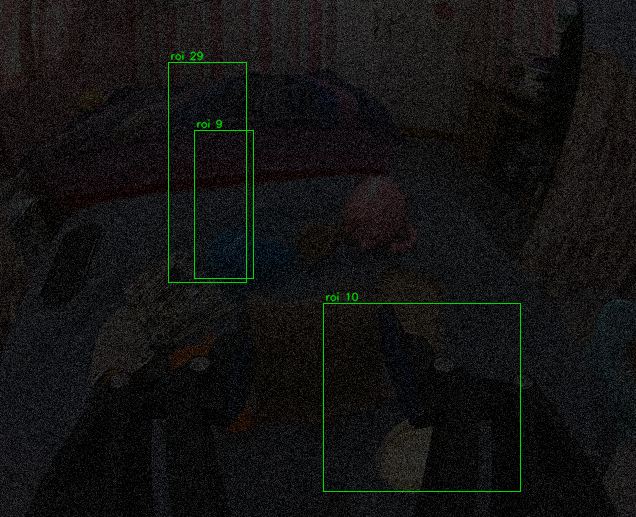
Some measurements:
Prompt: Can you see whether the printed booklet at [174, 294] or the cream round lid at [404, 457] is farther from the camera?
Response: The printed booklet

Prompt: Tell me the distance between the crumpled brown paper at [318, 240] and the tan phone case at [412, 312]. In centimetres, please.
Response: About 12.8 cm

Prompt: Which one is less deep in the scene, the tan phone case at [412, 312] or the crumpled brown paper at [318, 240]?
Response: The tan phone case

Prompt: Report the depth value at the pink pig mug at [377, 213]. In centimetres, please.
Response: About 31.6 cm

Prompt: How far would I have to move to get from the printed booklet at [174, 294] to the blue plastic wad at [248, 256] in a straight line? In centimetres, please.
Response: About 8.9 cm

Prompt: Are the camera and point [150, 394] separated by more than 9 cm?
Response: No

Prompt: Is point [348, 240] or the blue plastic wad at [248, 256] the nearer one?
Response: The blue plastic wad at [248, 256]

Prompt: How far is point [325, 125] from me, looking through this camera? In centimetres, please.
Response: About 107.1 cm

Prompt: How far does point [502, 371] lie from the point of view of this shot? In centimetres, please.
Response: About 21.2 cm

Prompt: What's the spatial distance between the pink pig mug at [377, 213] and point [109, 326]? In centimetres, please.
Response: About 31.5 cm

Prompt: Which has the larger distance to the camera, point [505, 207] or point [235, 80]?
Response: Point [235, 80]

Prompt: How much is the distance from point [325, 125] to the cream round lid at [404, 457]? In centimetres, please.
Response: About 114.8 cm

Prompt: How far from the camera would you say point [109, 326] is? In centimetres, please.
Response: About 21.3 cm

